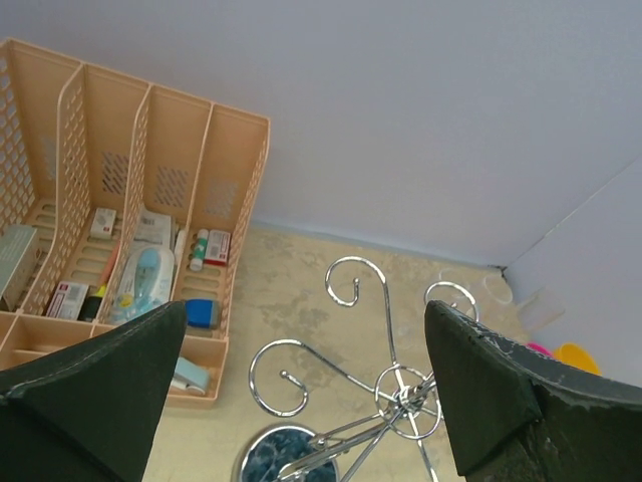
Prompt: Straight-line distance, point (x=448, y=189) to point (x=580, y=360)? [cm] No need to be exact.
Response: 39 cm

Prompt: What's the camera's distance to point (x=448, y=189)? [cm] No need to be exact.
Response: 81 cm

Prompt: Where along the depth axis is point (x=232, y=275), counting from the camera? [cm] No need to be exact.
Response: 59 cm

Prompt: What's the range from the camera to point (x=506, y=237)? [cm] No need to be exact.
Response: 95 cm

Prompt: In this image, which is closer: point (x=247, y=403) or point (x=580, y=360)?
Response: point (x=247, y=403)

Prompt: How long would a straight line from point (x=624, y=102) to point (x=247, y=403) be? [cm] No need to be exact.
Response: 82 cm

